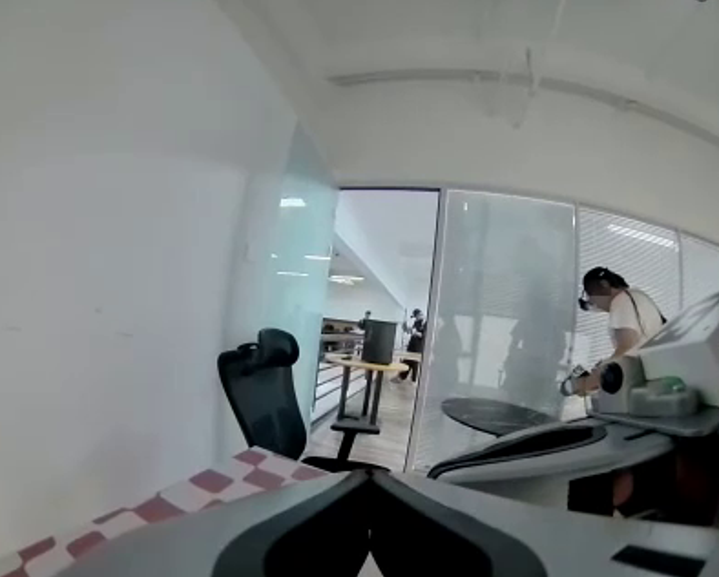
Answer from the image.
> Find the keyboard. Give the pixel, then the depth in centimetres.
I don't see the keyboard anywhere in the frame.
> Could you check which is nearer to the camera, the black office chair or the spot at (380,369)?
It's the black office chair.
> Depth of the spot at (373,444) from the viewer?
Maybe 237 cm.
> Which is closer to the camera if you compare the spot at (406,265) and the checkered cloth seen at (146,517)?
That would be the checkered cloth seen at (146,517).
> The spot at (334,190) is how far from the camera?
It's roughly 229 cm from the lens.
